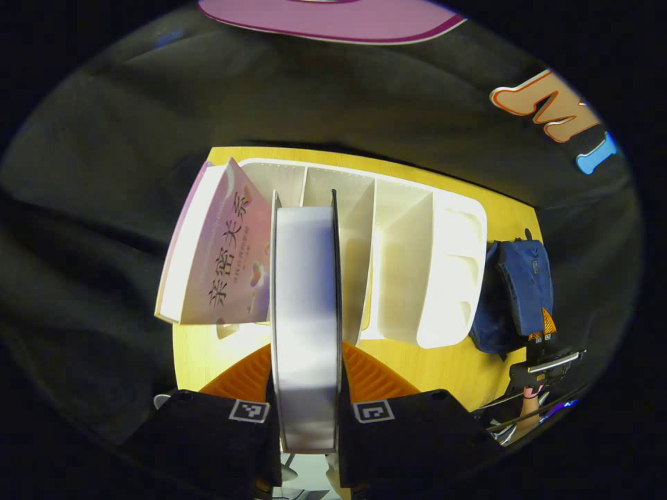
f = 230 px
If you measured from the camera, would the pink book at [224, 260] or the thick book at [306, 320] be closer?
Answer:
thick book
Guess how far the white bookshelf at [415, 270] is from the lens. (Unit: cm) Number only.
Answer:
28.8
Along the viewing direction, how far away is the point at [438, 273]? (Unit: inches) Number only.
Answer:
10.2
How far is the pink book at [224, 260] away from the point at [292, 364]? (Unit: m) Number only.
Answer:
0.113
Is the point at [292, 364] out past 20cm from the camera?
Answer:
no
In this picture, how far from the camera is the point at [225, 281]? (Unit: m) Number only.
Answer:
0.170
